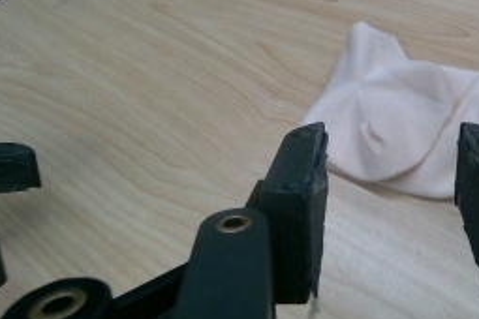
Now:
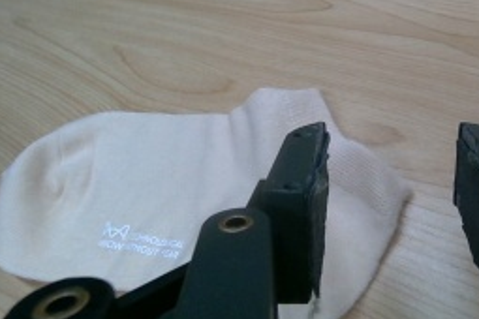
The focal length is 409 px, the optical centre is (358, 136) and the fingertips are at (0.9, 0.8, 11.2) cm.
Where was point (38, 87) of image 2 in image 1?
[185, 66]
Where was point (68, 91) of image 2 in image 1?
[216, 74]
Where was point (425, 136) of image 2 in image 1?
out of view
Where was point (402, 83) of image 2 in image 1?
out of view
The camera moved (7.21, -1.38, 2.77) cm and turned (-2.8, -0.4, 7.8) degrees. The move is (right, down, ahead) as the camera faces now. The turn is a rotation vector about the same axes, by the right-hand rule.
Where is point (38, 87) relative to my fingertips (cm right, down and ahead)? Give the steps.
Match in image 1: (185, 66)
Lens distortion: small
Without the rotation = (185, 66) rotated by (2.8, 0.4, -7.8) degrees = (178, 70)
Disparity in x = 178 − 38 = 140 px
Pixels from centre = 178 − 358 = -180 px
Depth = (focal length × move right − pixels from centre × move ahead) / disparity = (409 × 7.21 − (-180) × 2.77) / 140 = (2948.89 − (-498.6)) / 140 = 3447.49 / 140 = 24.6 cm
Right of the camera ≈ -19.5 cm
Down from the camera ≈ -3.0 cm
Offset = (right, down, depth) − fingertips = (-19.5, -3.0, 24.6) − (0.9, 0.8, 11.2) = (-20.4, -3.8, 13.4) cm
Between the fingers? no
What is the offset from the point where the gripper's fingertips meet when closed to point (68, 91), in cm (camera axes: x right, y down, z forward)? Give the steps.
Match in image 1: (216, 74)
Lens distortion: small
Without the rotation = (216, 74) rotated by (2.8, 0.4, -7.8) degrees = (210, 73)
Disparity in x = 210 − 68 = 142 px
Pixels from centre = 210 − 358 = -148 px
Depth = (focal length × move right − pixels from centre × move ahead) / disparity = (409 × 7.21 − (-148) × 2.77) / 142 = (2948.89 − (-409.96)) / 142 = 3358.85 / 142 = 23.7 cm
Right of the camera ≈ -17.0 cm
Down from the camera ≈ -2.6 cm
Offset = (right, down, depth) − fingertips = (-17.0, -2.6, 23.7) − (0.9, 0.8, 11.2) = (-17.9, -3.4, 12.5) cm
Between the fingers? no
